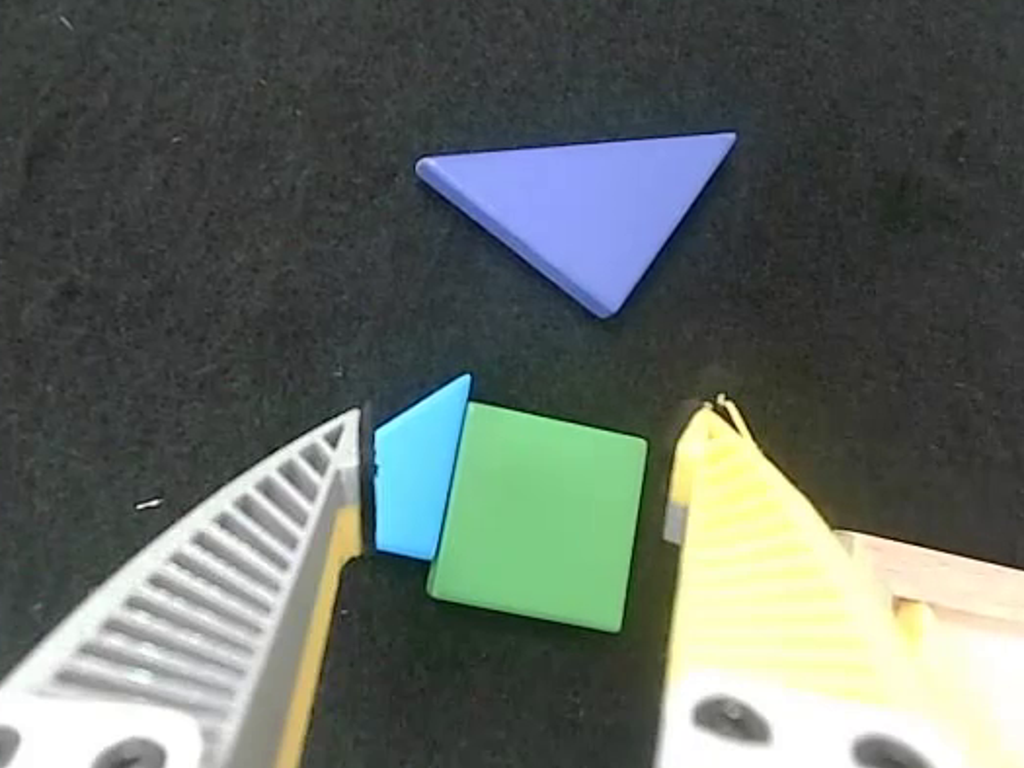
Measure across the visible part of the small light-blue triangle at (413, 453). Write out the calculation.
Physical size ≈ 2.8 cm
Edges: (392, 554), (425, 396)
Size in the image = √((425 - 392)² + (554 - 396)²) = 161 px
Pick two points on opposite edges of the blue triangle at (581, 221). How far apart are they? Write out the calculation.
Physical size ≈ 3.2 cm
Edges: (575, 145), (588, 310)
Size in the image = √((588 - 575)² + (310 - 145)²) = 166 px
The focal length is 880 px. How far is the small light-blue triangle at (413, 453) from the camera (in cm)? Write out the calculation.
Depth = focal length · physical size / size in the image = 880 · 2.8 / 161 = 15.3 cm
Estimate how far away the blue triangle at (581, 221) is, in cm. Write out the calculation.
Depth = focal length · physical size / size in the image = 880 · 3.2 / 166 = 17.0 cm
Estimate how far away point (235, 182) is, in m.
0.168
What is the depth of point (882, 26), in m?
0.195
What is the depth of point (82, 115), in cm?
16.6
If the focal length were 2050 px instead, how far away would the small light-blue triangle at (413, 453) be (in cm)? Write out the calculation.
Depth = focal length · physical size / size in the image = 2050 · 2.8 / 161 = 35.7 cm
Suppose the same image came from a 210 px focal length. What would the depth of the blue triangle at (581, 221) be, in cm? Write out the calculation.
Depth = focal length · physical size / size in the image = 210 · 3.2 / 166 = 4.0 cm
